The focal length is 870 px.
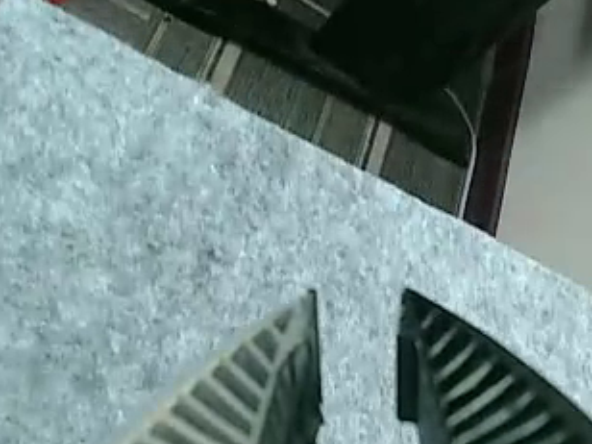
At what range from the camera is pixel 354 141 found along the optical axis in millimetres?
1337

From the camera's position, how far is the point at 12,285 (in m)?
0.246

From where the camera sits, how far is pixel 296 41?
132.1 centimetres

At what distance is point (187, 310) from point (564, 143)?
108.3cm

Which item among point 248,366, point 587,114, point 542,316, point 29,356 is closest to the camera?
point 248,366

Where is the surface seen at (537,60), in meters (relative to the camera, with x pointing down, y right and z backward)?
(-0.280, 0.414, -1.456)

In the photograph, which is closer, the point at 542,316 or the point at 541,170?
the point at 542,316

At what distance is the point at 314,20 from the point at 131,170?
46.06 inches

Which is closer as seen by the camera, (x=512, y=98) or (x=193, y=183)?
(x=193, y=183)

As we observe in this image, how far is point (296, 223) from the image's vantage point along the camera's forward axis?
28.8 cm

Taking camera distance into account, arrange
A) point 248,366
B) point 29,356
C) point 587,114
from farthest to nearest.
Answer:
point 587,114 > point 29,356 > point 248,366

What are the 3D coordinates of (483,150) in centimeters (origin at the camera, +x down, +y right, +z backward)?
(-11.9, 31.1, -141.6)

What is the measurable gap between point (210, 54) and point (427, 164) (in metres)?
0.374

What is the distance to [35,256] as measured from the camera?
0.251 meters

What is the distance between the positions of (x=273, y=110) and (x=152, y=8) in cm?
22.1

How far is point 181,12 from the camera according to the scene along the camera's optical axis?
1.280 metres

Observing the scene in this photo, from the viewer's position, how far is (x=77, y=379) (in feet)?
0.803

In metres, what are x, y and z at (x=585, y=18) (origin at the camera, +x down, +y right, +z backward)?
(-0.330, 0.465, -1.354)

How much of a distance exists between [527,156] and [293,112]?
374 mm

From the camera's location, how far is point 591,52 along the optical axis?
1.283 m

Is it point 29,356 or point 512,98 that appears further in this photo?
point 512,98

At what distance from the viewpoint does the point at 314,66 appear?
1322 mm

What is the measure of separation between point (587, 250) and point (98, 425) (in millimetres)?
931
